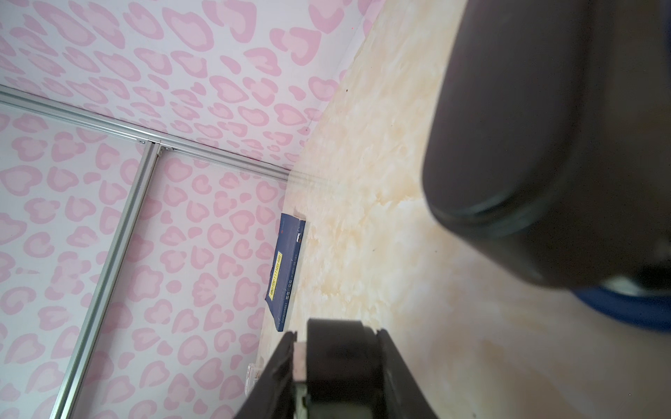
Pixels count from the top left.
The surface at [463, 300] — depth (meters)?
0.103

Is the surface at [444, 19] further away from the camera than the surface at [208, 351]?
No.

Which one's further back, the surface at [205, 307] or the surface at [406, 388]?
surface at [205, 307]

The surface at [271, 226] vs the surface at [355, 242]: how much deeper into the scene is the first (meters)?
0.572

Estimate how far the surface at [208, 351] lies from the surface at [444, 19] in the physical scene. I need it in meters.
0.824

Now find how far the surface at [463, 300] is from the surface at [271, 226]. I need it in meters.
0.732

